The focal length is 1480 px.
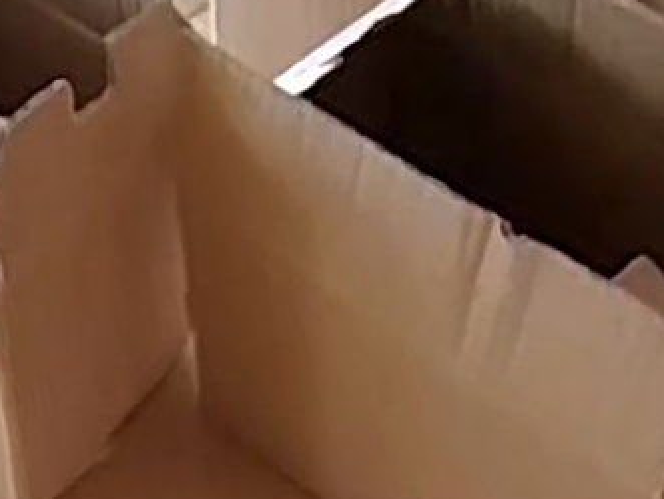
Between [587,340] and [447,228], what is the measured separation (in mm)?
57

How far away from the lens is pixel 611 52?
0.556m

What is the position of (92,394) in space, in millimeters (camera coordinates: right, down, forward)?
(-106, 64, 657)

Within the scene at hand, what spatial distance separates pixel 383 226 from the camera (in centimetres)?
50.6

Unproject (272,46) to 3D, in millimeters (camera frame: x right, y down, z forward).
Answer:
(-31, -105, 771)

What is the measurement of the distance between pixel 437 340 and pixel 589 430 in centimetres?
6.0

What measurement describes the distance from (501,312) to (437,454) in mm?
102

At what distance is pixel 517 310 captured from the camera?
1.587 ft

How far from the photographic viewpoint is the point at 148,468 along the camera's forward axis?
677 mm

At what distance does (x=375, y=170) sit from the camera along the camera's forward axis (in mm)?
499

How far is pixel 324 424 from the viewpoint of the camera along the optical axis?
24.69 inches

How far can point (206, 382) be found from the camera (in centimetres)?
69.1

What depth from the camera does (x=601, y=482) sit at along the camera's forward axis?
50.2 centimetres

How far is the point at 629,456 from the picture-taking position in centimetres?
48.4

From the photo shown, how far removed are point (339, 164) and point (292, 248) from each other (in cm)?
5.3

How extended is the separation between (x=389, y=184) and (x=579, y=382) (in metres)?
0.088

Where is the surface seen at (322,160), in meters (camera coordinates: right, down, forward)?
(-0.004, -0.031, 0.512)
